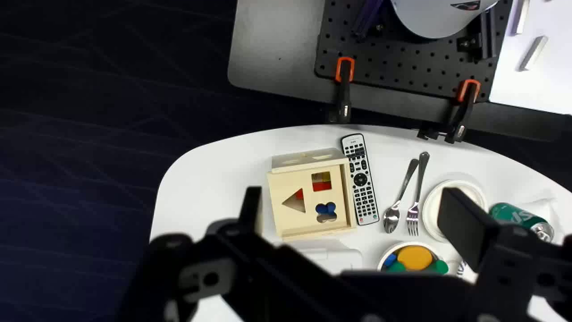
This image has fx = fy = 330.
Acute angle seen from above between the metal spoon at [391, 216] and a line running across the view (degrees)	64°
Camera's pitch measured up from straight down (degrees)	9°
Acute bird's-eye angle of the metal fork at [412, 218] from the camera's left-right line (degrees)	85°
